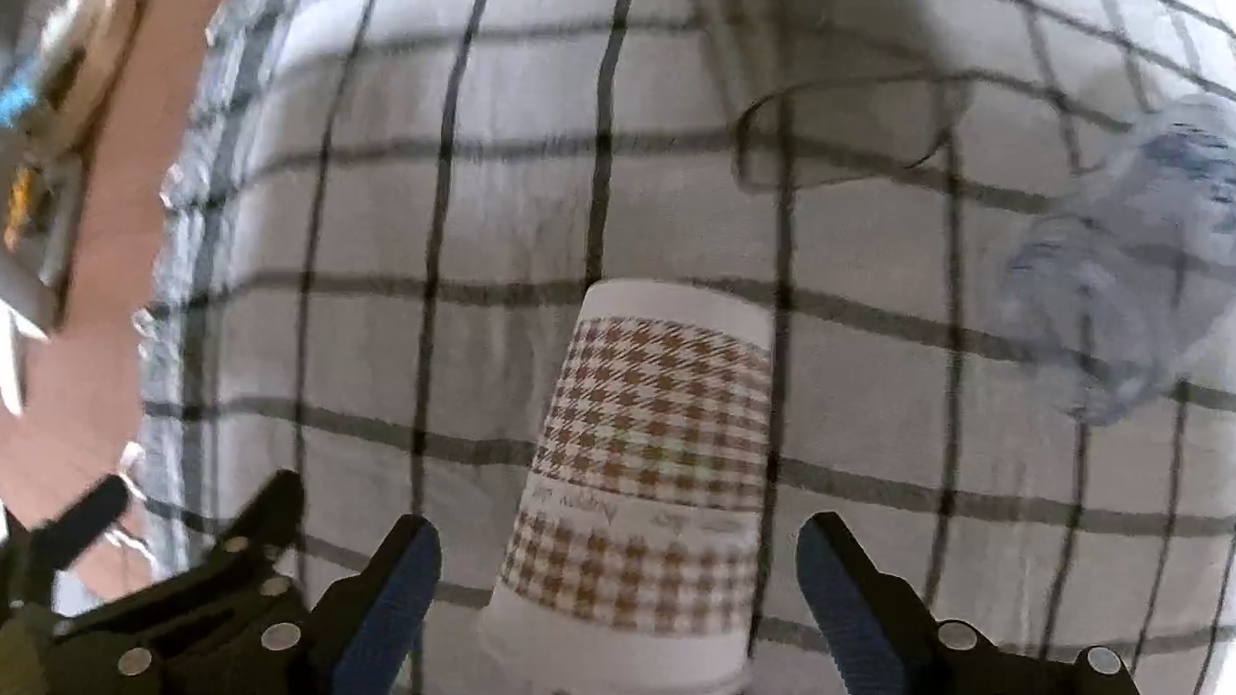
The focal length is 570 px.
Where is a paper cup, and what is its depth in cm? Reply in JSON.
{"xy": [646, 475], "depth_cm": 11.9}
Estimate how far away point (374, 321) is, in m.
0.20
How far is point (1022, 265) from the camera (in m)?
0.13
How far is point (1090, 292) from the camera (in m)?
0.10
